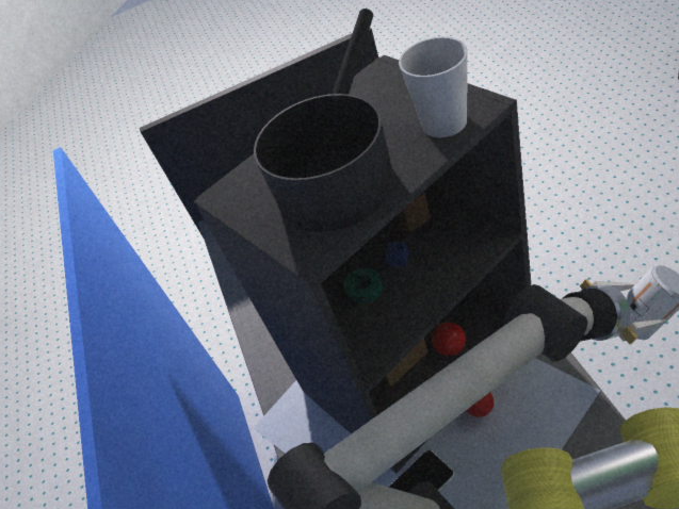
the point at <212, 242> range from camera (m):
1.8
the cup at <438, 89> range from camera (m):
0.9
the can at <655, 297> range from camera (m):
1.1
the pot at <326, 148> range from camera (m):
1.0
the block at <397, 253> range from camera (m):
1.1
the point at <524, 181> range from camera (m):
2.8
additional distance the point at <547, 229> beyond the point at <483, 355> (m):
1.7
